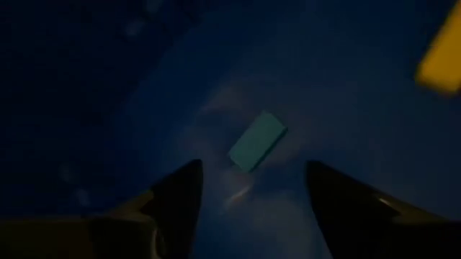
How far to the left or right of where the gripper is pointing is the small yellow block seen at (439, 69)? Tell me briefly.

For the small yellow block seen at (439, 69): 160 mm right.

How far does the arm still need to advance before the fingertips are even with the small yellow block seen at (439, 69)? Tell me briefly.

100 mm from the fingertips.

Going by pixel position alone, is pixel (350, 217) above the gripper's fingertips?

No.

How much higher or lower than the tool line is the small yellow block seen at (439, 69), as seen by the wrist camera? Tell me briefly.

Offset is 36 mm up.

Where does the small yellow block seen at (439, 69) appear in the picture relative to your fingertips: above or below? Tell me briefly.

In the picture, the small yellow block seen at (439, 69) is above the fingertips.

